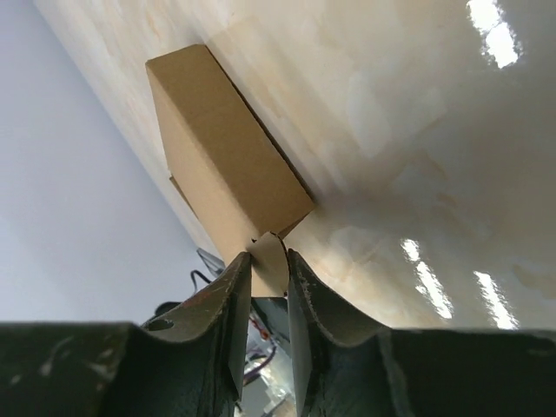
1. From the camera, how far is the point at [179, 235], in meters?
0.793 meters
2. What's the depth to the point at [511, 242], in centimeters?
7.2 centimeters
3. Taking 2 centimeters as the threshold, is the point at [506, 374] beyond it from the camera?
yes
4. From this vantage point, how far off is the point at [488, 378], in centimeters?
3.1 centimeters
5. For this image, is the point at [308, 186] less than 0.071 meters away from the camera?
no
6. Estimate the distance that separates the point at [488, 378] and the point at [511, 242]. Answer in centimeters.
5.2 centimeters
